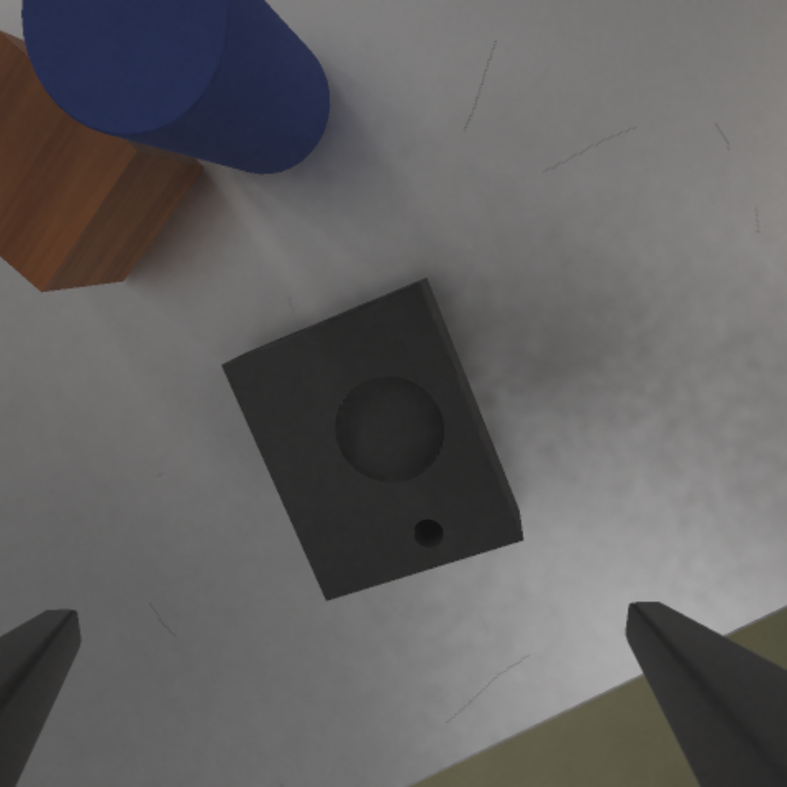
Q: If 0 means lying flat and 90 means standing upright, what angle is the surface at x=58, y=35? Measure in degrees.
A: 0°
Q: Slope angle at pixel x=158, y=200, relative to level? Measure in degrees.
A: 90°
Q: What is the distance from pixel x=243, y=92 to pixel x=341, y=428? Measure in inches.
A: 3 inches
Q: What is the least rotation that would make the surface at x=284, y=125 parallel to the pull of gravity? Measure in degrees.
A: 0°
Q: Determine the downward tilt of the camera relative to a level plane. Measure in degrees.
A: 76°
